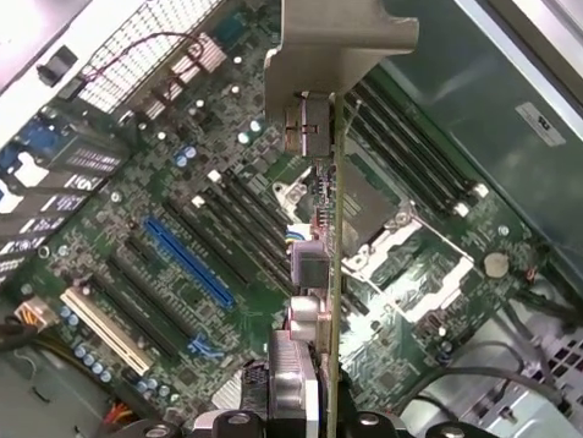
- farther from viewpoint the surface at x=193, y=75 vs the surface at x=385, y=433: the surface at x=193, y=75
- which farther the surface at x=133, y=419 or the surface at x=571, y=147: the surface at x=133, y=419
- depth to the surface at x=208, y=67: 335 millimetres
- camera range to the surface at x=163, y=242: 357 millimetres
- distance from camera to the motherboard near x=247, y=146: 366 millimetres
